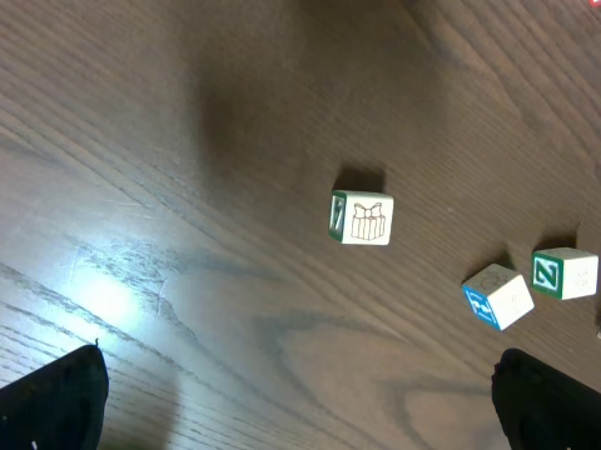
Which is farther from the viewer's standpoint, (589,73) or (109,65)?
(589,73)

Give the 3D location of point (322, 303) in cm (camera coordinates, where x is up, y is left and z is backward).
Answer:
(-5.3, -1.5, -27.5)

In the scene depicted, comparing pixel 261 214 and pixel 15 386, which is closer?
pixel 15 386

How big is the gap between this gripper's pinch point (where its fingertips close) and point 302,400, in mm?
209

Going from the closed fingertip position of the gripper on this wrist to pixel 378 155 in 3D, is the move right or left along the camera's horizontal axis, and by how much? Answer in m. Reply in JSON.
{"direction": "right", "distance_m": 0.053}

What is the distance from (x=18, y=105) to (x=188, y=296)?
0.464 ft

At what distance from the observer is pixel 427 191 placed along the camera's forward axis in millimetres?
281

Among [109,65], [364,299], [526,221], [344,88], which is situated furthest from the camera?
[526,221]

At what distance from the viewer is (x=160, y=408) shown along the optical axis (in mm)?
261

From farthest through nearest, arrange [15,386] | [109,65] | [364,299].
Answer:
[364,299], [109,65], [15,386]

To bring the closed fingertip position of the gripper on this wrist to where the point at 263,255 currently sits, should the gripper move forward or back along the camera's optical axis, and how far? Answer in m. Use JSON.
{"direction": "forward", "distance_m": 0.166}

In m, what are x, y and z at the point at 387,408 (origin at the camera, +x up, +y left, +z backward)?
(-0.137, -0.065, -0.301)

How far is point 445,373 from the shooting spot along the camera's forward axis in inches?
12.14

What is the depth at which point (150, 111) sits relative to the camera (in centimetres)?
23.3

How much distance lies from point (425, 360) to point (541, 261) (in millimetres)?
114

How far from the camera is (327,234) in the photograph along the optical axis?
0.881 feet

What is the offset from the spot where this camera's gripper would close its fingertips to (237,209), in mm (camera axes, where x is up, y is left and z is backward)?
(44, 38, -157)

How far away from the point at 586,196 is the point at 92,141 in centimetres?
35.2

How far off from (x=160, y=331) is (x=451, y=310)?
0.672 ft

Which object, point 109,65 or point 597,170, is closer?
point 109,65

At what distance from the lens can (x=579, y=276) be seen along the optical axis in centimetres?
28.6

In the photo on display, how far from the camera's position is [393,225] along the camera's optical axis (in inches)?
10.99

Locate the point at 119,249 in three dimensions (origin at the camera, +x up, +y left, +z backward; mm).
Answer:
(-14, 107, -240)

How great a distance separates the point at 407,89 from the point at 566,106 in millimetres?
130

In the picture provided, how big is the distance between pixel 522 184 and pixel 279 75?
19.4 cm

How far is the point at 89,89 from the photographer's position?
0.733 ft

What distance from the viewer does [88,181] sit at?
0.756 feet
